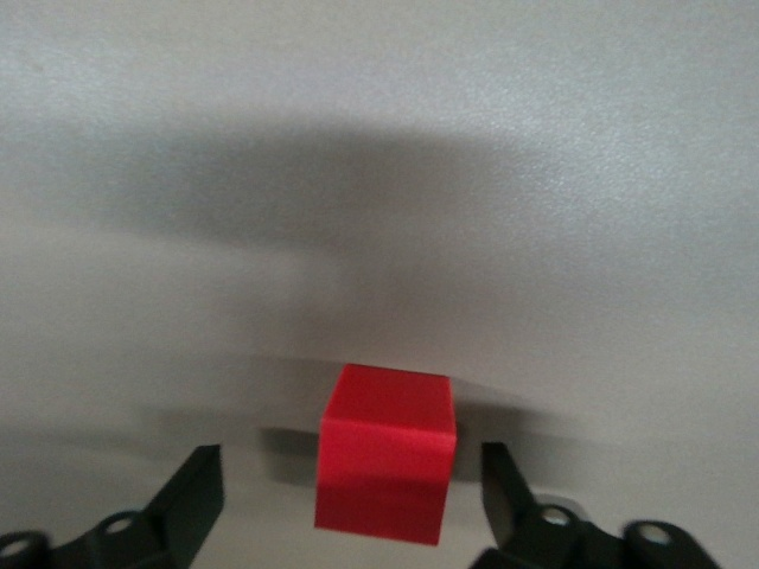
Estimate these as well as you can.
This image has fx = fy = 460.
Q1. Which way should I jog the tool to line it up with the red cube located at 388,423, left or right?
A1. right

